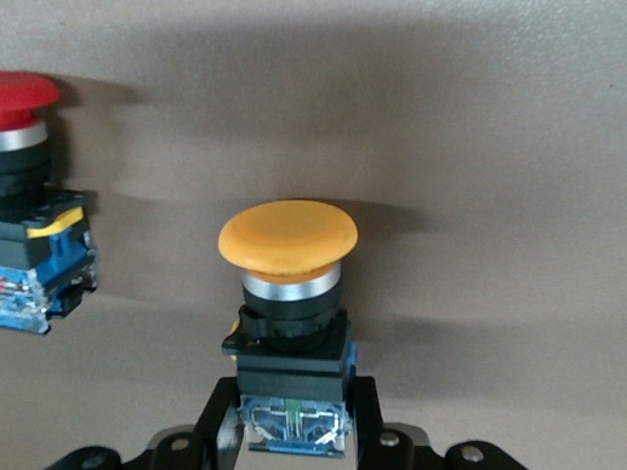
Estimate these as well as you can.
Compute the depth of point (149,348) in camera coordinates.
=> I'd say 18.7 centimeters.
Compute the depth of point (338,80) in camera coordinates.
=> I'd say 13.6 centimeters.
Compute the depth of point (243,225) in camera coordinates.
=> I'd say 13.7 centimeters.
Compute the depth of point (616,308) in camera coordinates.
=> I'd say 14.7 centimeters.
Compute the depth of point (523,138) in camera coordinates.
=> I'd say 13.3 centimeters.
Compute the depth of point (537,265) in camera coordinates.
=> I'd say 14.7 centimeters.
